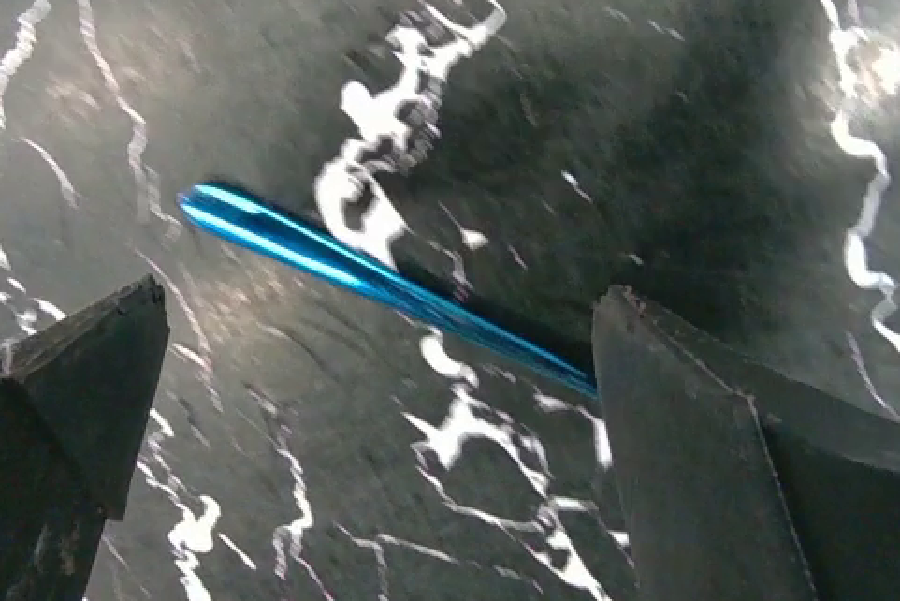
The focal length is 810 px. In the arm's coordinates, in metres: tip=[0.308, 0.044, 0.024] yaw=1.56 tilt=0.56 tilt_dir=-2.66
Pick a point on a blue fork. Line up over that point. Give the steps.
Blue fork: at (225, 212)
Going straight down, the gripper lands at: (396, 270)
Offset right in the picture ≈ -0.036 m
Offset up in the picture ≈ 0.009 m
Picture right, in the arm's axes = (cos(yaw), sin(yaw)) = (cos(1.56), sin(1.56)) = (0.011, 1.000)
Picture up, in the arm's axes = (-sin(yaw), cos(yaw)) = (-1.000, 0.011)
Move = offset right × picture right + offset up × picture up = -0.036 × (0.011, 1.000) + 0.009 × (-1.000, 0.011) = (-0.009, -0.036) m
Target = tip + move = (0.308, 0.044) + (-0.009, -0.036) = (0.299, 0.008) m
Distance to move = √((-0.009)² + (-0.036)²) = 0.037 m
Lined up before the move (within 0.02 m)? 0.037 ≥ 0.02, so no
